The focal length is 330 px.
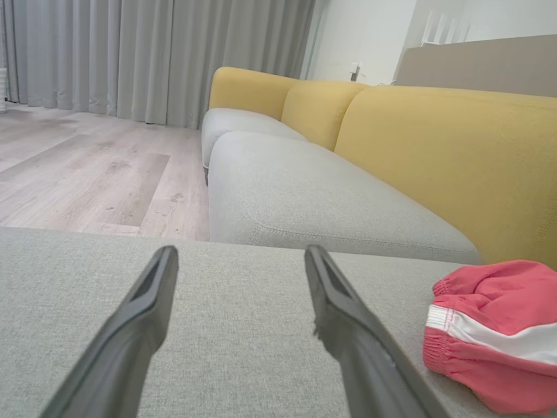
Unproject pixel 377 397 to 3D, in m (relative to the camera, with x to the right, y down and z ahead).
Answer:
(0.019, 0.037, 0.064)

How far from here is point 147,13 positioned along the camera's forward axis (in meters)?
3.094

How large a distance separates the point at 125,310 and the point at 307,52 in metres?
3.770

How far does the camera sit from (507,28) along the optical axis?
5.019 feet

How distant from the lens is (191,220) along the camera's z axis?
4.435 ft

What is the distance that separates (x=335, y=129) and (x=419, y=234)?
1146 mm

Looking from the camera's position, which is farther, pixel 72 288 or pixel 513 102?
pixel 513 102

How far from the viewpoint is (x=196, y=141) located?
296.9 cm

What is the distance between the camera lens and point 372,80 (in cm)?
212.5

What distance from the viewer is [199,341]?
0.247 m

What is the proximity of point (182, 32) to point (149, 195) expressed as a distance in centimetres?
243.4

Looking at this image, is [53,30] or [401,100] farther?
[53,30]

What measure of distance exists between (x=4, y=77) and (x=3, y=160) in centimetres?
144.8

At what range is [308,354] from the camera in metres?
0.260

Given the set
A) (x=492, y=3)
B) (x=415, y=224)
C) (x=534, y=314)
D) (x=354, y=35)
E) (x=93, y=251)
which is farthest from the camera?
(x=354, y=35)

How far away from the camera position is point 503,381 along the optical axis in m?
0.244

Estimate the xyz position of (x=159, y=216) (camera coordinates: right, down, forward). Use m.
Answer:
(-0.502, 0.030, 1.321)
